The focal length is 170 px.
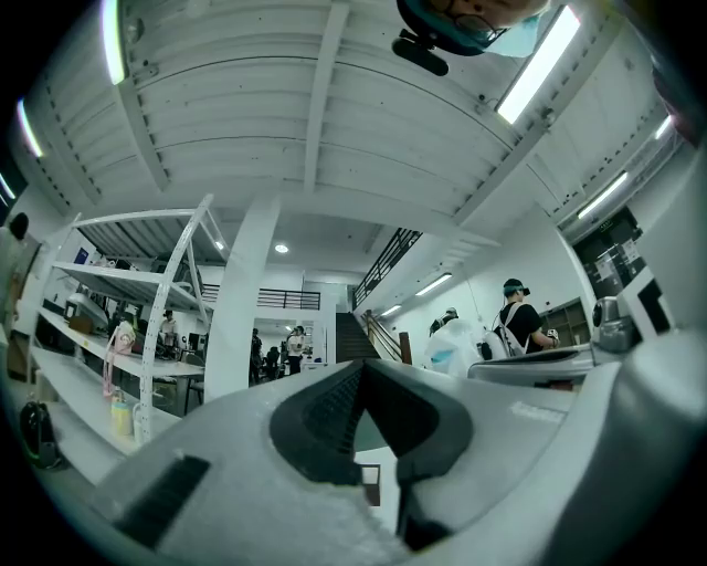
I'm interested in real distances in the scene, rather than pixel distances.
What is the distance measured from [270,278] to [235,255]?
18.697 feet

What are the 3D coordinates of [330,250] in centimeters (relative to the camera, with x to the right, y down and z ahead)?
(-106.2, -122.2, 658.1)

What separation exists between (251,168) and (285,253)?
17.375ft

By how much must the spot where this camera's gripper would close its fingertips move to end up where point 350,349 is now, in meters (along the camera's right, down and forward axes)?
(-0.171, 1.679, 3.866)

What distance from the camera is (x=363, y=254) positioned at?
680.9cm

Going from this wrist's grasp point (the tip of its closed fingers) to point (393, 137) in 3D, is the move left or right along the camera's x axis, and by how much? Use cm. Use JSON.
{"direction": "right", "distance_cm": 33.3}

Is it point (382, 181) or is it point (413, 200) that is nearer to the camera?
point (382, 181)

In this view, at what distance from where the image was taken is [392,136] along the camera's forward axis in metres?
1.245

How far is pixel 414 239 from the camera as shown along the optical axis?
3.414 meters

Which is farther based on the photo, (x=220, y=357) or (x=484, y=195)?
(x=484, y=195)

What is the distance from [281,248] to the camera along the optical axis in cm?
612.3

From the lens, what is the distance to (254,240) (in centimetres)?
120.3

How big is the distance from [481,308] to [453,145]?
285.2cm

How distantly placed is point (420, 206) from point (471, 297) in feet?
7.459

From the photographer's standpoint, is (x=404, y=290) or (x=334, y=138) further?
(x=404, y=290)

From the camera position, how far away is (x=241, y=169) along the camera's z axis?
4.565 feet

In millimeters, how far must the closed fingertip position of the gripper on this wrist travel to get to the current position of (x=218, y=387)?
1190

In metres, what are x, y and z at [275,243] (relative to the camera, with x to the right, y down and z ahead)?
(-3.172, -1.438, 6.015)

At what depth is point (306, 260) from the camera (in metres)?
6.414

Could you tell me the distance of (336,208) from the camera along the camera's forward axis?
67.75 inches

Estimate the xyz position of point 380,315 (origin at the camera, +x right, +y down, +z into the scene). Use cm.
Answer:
(76.7, 115.2, 537.7)

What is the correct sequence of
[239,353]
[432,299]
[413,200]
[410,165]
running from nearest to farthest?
[239,353], [410,165], [413,200], [432,299]

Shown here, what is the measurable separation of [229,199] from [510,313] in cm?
291.8

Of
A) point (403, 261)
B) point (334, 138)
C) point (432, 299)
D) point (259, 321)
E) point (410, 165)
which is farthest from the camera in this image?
point (259, 321)

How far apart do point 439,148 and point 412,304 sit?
13.728 feet

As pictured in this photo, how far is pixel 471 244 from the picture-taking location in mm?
2799

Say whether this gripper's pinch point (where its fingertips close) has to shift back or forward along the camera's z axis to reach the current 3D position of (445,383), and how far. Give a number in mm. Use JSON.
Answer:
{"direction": "back", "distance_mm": 44}
